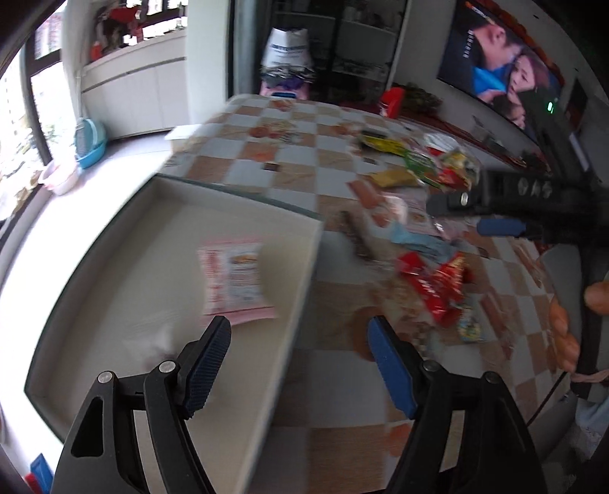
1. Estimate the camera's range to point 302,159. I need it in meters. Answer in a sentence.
Point 302,159 lies at roughly 0.347 meters from the camera.
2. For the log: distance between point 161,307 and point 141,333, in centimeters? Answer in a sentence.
Measured point to point, point 161,307 and point 141,333 are 3.4 centimeters apart.
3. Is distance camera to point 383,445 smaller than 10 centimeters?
no
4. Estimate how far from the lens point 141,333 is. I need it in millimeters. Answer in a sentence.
Point 141,333 appears at a camera distance of 145 millimeters.
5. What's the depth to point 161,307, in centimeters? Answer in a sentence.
Point 161,307 appears at a camera distance of 17.5 centimeters.
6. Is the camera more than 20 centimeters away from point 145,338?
no
